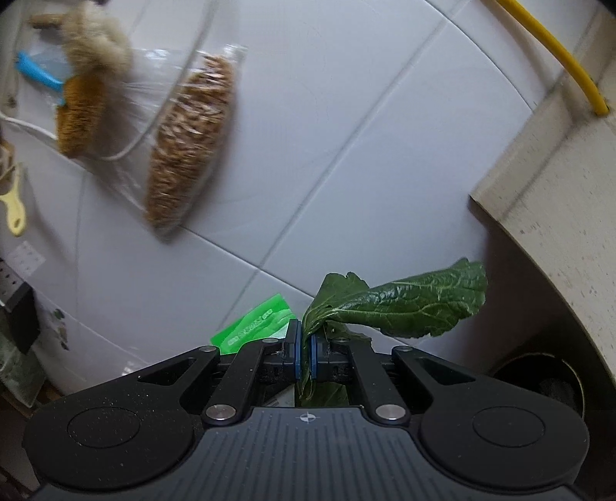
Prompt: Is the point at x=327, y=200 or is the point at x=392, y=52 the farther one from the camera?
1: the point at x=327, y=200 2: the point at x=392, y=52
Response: 1

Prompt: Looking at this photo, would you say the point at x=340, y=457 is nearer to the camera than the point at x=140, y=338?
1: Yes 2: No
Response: 1

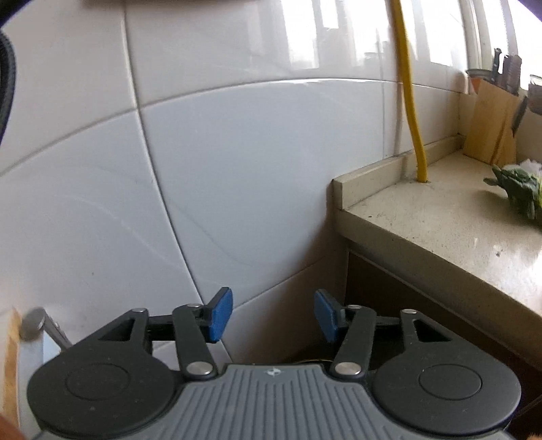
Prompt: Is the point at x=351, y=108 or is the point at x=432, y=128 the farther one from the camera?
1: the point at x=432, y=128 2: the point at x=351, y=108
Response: 1

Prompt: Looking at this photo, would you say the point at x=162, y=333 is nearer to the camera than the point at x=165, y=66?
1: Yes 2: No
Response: 1

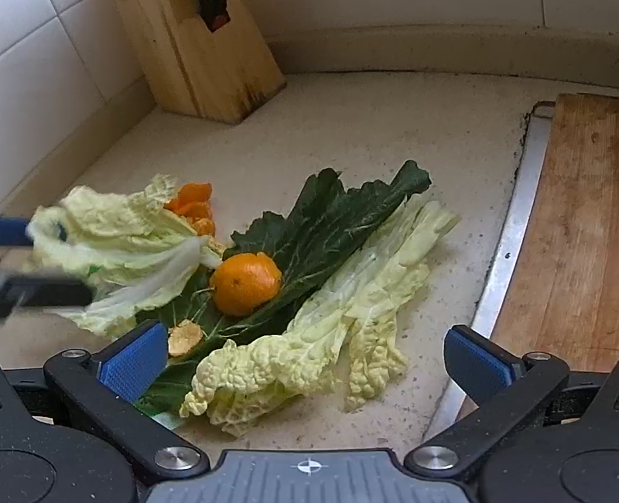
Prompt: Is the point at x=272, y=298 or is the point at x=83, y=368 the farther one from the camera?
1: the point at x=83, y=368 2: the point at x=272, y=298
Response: 2

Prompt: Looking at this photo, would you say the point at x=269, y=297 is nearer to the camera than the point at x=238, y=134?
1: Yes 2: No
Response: 1

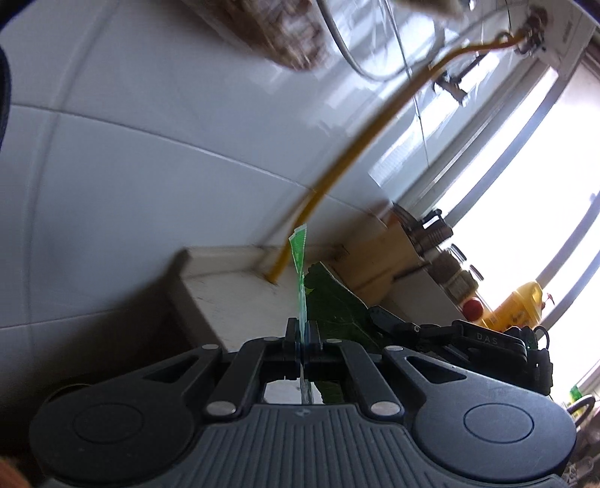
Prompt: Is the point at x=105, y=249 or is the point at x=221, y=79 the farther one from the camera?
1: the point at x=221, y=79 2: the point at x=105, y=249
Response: 2

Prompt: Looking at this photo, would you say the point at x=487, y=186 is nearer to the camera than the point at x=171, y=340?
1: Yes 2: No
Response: 2

